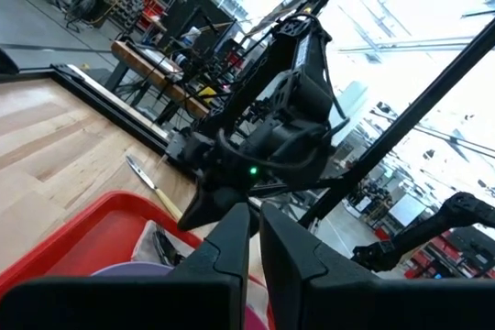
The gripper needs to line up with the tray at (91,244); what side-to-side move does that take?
Something like 18.1 centimeters to the left.

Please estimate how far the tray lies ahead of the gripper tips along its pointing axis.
About 21.1 centimeters.

